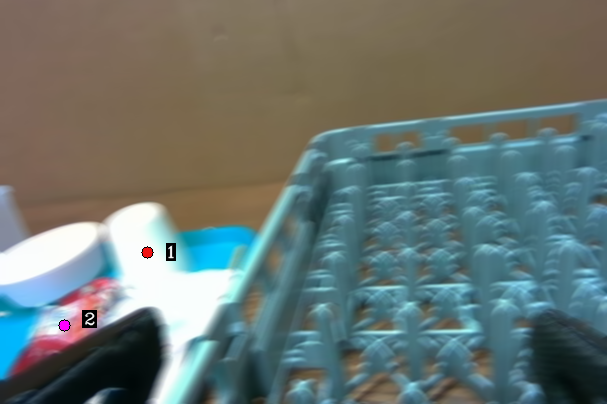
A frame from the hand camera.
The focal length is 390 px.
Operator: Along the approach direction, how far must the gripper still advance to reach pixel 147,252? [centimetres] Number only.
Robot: 26.1
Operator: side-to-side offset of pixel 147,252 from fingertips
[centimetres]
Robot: left 20.7
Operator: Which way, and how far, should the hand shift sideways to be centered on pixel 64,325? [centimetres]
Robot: left 26.9
